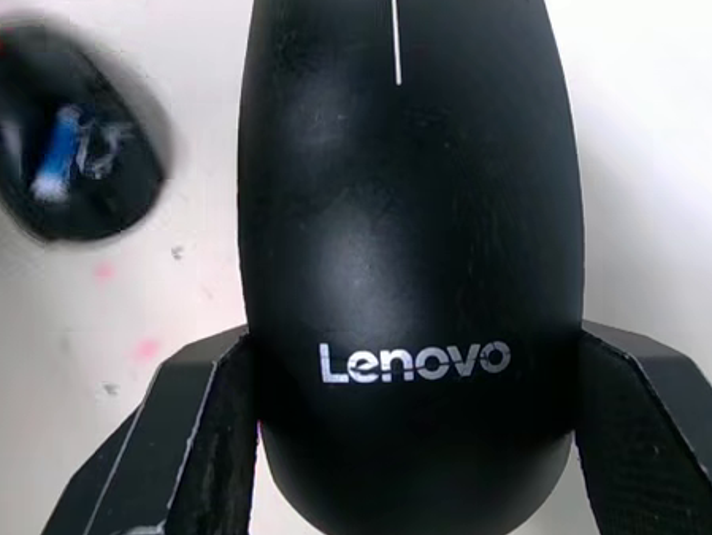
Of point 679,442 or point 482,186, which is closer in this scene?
point 679,442

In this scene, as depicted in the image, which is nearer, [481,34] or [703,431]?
[703,431]

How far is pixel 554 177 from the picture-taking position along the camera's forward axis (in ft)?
0.323

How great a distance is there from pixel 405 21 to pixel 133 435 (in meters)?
0.072

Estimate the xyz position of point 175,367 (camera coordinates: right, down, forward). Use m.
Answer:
(-0.024, 0.013, 0.081)

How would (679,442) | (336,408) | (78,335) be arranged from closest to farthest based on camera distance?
(679,442)
(336,408)
(78,335)

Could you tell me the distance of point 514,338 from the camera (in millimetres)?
88

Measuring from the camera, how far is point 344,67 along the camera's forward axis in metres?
0.096

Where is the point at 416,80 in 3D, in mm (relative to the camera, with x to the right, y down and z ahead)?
(9, -28, 94)

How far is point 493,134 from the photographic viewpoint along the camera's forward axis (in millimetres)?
95

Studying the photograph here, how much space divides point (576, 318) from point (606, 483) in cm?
2.5

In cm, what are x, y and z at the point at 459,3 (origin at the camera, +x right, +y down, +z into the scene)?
(1.6, -4.2, 10.0)

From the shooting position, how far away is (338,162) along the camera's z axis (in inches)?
3.64

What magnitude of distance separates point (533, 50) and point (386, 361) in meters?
0.058

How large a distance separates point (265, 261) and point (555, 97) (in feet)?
0.182

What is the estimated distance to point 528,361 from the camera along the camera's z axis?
88 millimetres

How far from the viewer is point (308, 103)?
0.097m

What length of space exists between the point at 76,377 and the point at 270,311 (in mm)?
151

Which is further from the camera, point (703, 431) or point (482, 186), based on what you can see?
point (482, 186)

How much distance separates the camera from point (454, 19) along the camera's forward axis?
9.9 centimetres

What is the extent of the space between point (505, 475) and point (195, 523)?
0.048m

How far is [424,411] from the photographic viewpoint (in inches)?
3.36

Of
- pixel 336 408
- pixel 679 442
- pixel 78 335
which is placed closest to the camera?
pixel 679 442
